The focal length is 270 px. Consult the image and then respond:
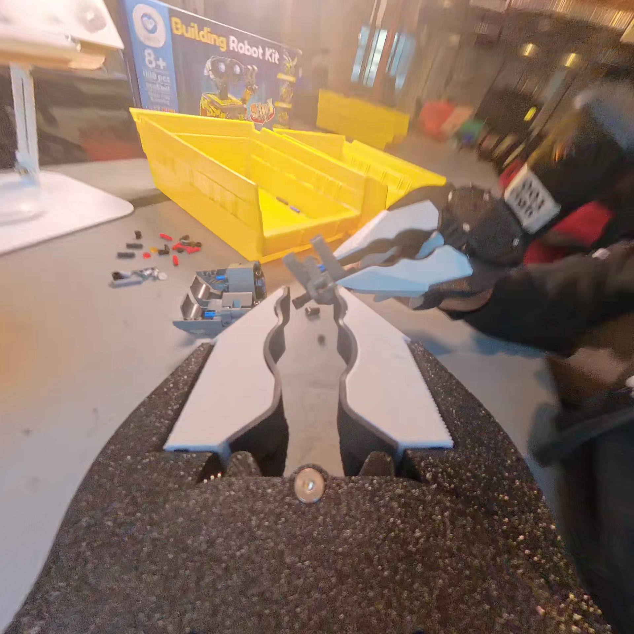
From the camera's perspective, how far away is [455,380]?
80mm

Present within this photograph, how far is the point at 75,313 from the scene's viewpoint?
229mm

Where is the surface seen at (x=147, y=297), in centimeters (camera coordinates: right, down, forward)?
(-16.6, -1.9, 26.1)

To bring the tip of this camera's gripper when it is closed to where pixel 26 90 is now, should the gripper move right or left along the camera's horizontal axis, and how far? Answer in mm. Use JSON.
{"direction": "left", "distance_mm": 314}

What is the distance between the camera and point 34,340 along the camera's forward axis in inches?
7.94

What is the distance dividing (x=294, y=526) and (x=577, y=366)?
447 mm

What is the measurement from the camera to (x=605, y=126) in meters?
0.137

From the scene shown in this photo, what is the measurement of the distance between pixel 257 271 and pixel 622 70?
20.981ft

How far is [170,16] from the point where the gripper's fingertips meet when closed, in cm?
58.6

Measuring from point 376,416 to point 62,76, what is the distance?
2.081 meters

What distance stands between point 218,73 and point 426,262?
58.7 centimetres

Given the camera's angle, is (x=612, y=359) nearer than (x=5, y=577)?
No

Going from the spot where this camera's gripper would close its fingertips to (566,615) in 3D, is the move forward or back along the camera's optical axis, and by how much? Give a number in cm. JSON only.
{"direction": "back", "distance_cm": 11.3}

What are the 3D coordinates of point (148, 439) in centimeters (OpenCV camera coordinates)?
(-4.1, 2.9, 6.4)

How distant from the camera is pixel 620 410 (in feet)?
0.589

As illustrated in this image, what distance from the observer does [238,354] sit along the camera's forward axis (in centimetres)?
9.0

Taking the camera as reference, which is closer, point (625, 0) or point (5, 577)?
point (5, 577)

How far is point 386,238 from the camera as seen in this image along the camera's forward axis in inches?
7.20

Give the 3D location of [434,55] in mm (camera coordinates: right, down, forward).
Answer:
(1760, -3924, 3999)

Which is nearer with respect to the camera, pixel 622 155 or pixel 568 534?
pixel 622 155

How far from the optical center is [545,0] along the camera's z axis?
147.56 inches

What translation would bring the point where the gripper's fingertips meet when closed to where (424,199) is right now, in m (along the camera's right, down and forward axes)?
(0.083, -0.076, 0.052)

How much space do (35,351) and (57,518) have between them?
0.408 feet

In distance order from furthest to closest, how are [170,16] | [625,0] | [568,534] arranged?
[625,0] > [170,16] > [568,534]

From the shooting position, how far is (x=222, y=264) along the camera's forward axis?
1.076 ft

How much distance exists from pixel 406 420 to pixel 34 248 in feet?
1.274

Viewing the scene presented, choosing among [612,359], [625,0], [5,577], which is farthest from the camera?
[625,0]
